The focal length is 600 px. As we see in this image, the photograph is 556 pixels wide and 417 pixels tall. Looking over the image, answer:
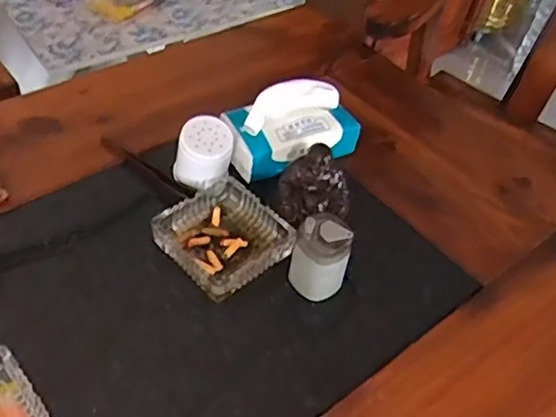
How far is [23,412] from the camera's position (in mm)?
516

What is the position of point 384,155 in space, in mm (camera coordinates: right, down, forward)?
(142, -71, 808)

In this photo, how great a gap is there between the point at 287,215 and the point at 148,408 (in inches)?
9.92

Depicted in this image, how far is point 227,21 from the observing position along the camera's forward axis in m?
1.271

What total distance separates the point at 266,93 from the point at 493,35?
188.8cm

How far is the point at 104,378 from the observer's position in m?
0.575

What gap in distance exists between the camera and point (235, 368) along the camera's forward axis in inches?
23.36

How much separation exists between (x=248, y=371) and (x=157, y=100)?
568mm

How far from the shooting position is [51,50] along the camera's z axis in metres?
1.166

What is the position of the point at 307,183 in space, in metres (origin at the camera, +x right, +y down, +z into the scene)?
(0.034, -0.029, 0.685)

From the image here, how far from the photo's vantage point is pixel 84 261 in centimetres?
65.8

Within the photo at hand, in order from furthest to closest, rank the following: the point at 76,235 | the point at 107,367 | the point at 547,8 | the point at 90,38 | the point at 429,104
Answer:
the point at 547,8 → the point at 90,38 → the point at 429,104 → the point at 76,235 → the point at 107,367

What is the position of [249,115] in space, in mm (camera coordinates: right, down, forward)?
(-35, -114, 740)

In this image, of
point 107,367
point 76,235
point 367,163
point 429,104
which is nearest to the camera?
point 107,367

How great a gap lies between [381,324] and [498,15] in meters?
1.985

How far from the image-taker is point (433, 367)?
60.8 centimetres

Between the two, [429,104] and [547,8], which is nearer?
[429,104]

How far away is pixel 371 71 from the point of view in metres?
0.974

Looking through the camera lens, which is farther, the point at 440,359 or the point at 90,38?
the point at 90,38

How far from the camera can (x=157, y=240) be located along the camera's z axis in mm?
674

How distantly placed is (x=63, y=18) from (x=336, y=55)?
61.6cm

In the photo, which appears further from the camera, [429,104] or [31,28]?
[31,28]

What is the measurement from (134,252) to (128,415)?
0.189 meters
